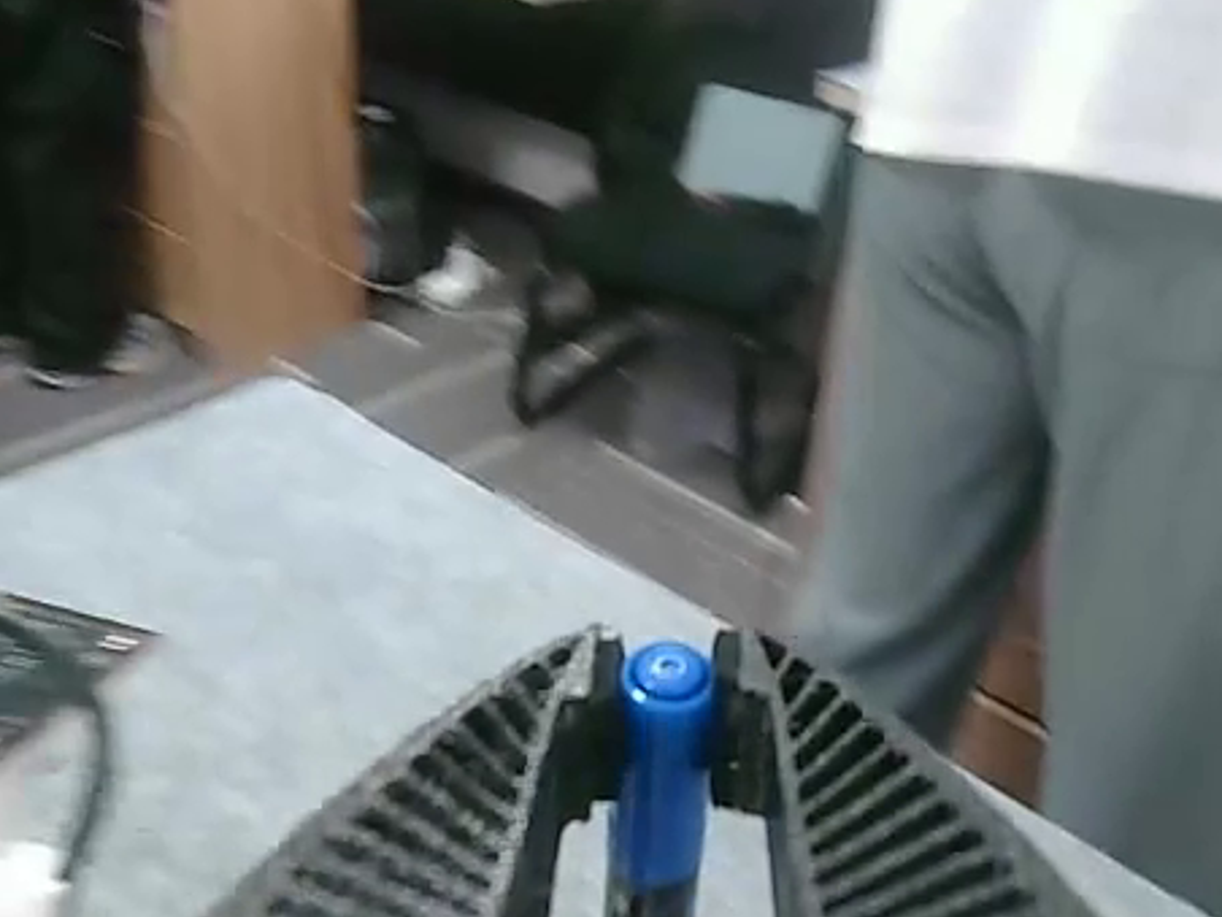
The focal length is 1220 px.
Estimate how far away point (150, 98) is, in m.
1.688
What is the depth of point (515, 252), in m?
2.191
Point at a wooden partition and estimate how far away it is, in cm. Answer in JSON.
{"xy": [241, 71], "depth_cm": 169.5}
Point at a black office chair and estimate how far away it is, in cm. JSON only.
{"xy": [674, 252], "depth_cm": 161.1}
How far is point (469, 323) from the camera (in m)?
2.018
